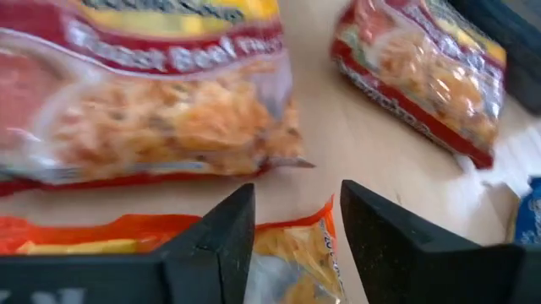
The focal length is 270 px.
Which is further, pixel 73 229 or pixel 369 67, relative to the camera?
pixel 369 67

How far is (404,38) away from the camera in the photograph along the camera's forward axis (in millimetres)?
159

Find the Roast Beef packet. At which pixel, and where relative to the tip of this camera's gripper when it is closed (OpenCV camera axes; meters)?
(144, 110), offset (-0.055, -0.033, -0.012)

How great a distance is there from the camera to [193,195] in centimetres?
11.7

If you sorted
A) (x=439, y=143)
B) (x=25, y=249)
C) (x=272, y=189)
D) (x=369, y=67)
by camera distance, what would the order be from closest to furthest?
1. (x=25, y=249)
2. (x=272, y=189)
3. (x=369, y=67)
4. (x=439, y=143)

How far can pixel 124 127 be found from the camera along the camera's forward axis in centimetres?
9.3

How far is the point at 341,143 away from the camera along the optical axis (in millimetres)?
156

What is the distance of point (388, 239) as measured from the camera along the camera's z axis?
2.76 inches

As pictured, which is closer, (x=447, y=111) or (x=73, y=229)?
(x=73, y=229)

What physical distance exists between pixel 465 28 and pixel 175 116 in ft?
0.67

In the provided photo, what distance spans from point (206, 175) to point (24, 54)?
0.07 metres

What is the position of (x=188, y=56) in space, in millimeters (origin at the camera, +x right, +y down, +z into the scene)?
(-32, -38, 107)

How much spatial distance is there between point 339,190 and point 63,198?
0.12 m

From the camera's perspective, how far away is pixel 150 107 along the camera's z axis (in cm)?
9.8

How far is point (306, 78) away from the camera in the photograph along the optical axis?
0.17 m

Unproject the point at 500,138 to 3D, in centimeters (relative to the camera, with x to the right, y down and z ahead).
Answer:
(17.8, -1.0, 20.9)

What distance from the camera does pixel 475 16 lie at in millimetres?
221

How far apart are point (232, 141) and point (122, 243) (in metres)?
0.06
